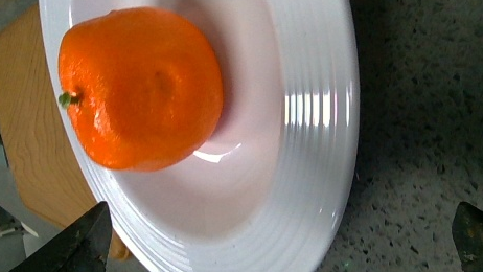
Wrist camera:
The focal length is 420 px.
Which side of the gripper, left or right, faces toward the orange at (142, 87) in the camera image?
Left.
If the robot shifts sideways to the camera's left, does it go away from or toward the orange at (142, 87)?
Toward.
